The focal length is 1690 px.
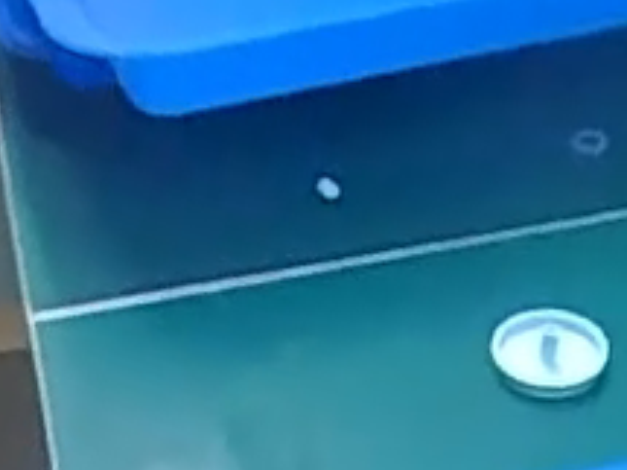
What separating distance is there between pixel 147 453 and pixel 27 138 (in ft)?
0.52

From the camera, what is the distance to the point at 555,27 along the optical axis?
0.53m

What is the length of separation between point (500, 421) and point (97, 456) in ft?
0.37

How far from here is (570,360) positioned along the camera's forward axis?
473 millimetres

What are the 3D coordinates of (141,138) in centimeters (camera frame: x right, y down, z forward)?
(-5.8, -3.2, 56.6)

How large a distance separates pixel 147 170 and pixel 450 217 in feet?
0.34

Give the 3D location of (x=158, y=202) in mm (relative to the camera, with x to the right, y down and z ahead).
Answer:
(-50, -10, 550)

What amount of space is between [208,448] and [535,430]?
90mm

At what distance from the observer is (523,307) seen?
483 mm

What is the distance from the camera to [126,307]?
502 mm

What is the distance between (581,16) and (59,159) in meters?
0.18

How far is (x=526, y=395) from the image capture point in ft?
1.53

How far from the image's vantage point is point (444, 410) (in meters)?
0.48

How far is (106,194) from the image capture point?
1.834 feet

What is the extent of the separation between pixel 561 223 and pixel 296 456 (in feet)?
0.38

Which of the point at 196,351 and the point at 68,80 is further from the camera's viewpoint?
the point at 68,80

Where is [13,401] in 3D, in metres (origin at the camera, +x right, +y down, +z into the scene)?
(-0.205, 0.113, 1.144)

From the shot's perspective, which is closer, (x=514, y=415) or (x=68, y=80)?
(x=514, y=415)

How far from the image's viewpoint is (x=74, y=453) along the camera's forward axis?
465mm

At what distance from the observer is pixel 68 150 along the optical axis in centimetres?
58.0
